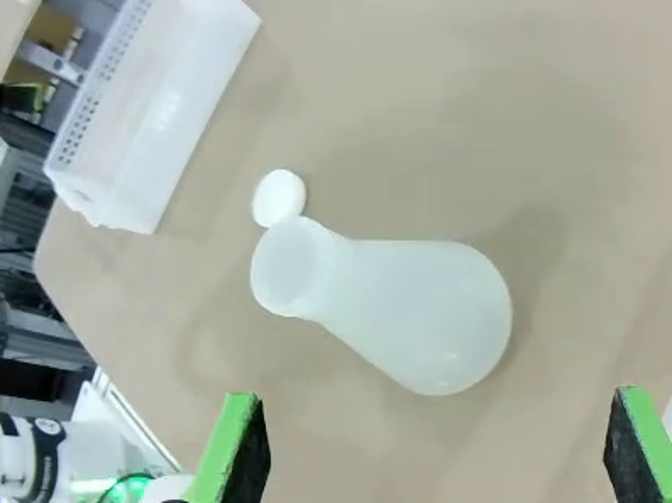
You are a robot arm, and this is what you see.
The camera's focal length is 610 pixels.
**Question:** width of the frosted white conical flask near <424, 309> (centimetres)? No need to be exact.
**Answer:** 7 cm

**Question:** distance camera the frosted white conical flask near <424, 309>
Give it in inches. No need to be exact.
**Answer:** 13 in

